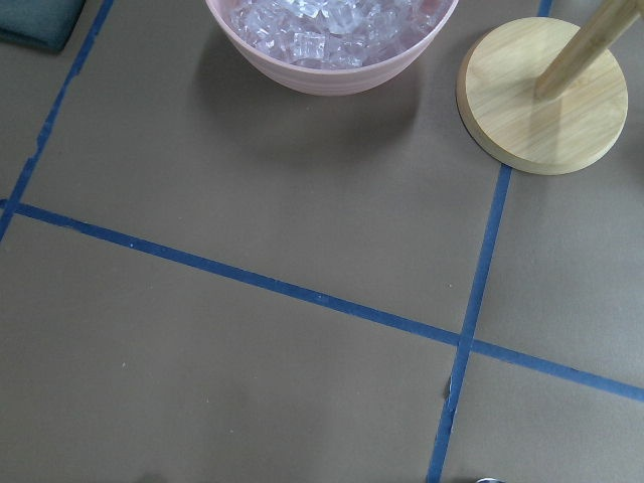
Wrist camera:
How much is the distance from the surface at 114,210 to the surface at 499,196, in cm?
33.4
dist the surface at 324,466 to the surface at 45,42, in cm?
44.4
Distance of the surface at 385,331 relative to the surface at 191,222, in cm?
18.8
Estimate the distance from the camera to the surface at 191,222. (in cm)
39.9
Let me know whether the surface at 99,412 is farther from the camera than 20 cm. Answer yes or no.
yes
How far from the camera would you say the surface at 324,466 is, in cm?
35.8
Depth of the surface at 499,196 from the viewer, in cm?
40.5
